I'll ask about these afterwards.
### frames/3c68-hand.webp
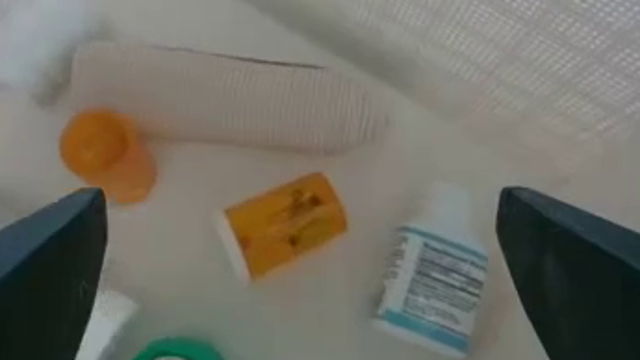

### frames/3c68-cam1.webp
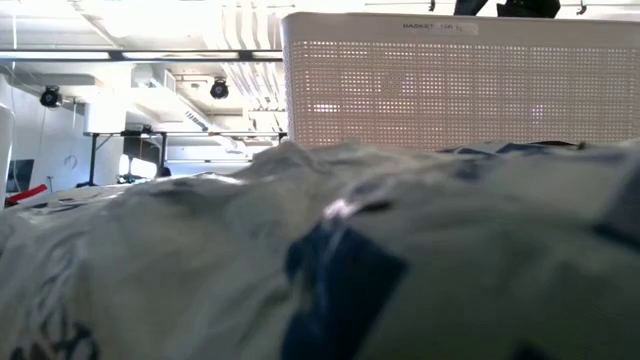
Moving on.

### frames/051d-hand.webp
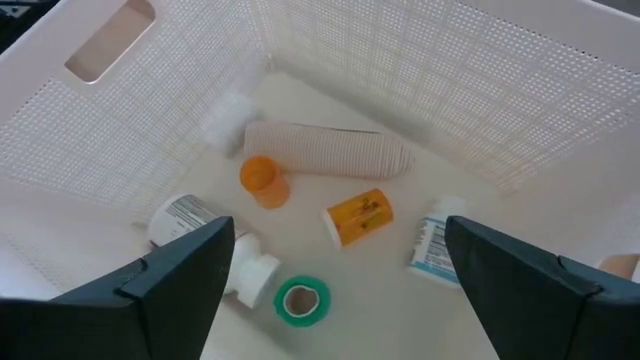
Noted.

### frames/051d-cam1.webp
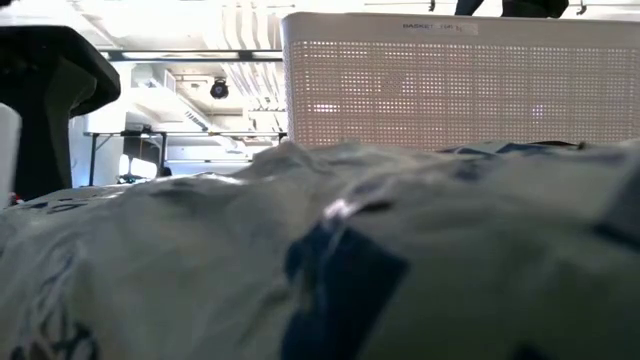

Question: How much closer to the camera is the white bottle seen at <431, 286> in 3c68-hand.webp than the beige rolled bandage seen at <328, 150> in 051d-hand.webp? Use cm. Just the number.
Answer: 4.8

